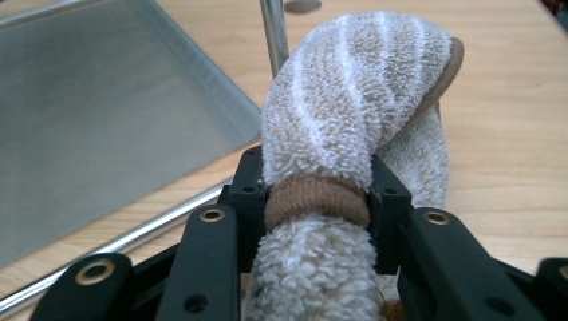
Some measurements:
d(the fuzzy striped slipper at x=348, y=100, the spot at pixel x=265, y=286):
5.7 centimetres
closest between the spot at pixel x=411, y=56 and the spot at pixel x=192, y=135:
the spot at pixel x=411, y=56
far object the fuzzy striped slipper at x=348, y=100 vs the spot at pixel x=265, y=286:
the fuzzy striped slipper at x=348, y=100
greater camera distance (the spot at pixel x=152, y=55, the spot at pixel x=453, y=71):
the spot at pixel x=152, y=55
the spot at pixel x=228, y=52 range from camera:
29.6 centimetres
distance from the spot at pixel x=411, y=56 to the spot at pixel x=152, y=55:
29.1 centimetres
